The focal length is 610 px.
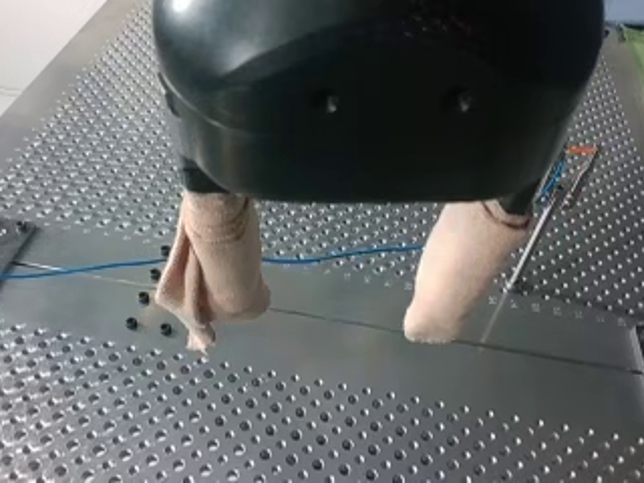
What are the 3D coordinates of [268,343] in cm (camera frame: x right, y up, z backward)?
(-4.6, -8.8, -52.3)

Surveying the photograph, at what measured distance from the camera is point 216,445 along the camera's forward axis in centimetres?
45.6

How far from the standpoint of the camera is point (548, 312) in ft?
1.893

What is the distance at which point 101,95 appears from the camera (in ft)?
2.522

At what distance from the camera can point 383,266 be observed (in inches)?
23.62

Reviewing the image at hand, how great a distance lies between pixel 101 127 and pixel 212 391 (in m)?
0.388

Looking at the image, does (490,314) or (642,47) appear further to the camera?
(642,47)

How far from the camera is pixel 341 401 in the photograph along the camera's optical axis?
19.24 inches

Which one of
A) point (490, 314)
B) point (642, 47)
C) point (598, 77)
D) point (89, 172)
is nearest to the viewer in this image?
point (490, 314)

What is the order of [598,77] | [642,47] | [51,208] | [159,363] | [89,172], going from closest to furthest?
1. [159,363]
2. [51,208]
3. [89,172]
4. [598,77]
5. [642,47]

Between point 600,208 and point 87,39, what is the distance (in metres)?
0.705

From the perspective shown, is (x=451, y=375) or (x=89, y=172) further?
(x=89, y=172)

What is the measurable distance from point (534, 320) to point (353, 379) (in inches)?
7.31

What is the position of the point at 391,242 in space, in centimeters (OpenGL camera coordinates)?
(7.1, -0.1, -62.6)

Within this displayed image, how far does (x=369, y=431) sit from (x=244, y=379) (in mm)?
108

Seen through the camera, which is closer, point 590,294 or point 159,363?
point 159,363

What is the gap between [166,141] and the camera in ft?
2.340

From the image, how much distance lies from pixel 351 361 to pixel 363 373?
0.59 inches

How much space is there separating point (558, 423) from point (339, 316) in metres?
0.200

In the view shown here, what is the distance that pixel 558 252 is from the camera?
63.7cm

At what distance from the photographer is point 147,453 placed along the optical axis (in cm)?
44.2

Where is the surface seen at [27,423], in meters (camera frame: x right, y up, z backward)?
(-0.221, -0.136, -0.451)

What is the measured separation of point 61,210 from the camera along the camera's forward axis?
61.7 centimetres
